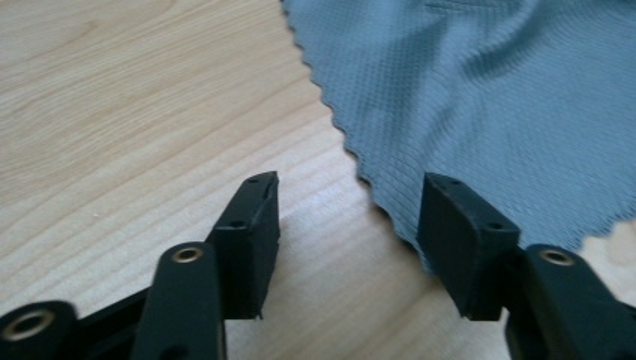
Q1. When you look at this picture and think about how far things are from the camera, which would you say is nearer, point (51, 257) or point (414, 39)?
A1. point (51, 257)

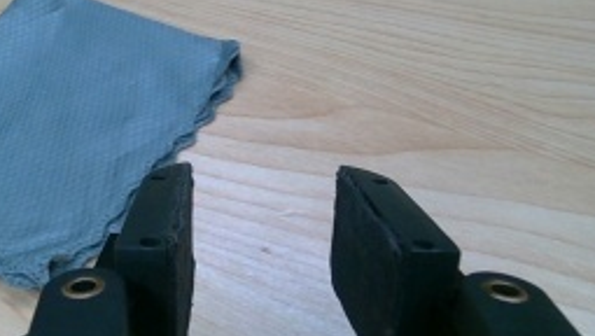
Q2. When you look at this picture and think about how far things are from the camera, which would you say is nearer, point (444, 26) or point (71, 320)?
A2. point (71, 320)

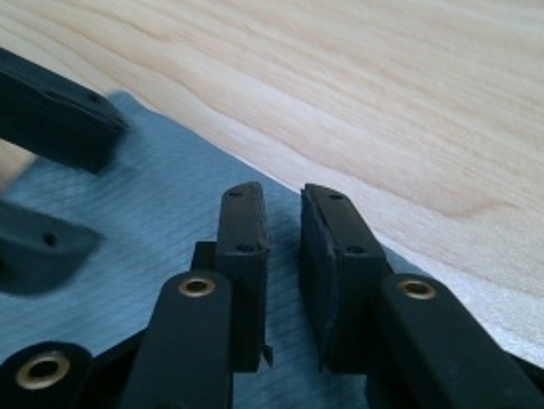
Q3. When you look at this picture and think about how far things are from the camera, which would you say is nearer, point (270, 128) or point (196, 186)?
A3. point (196, 186)

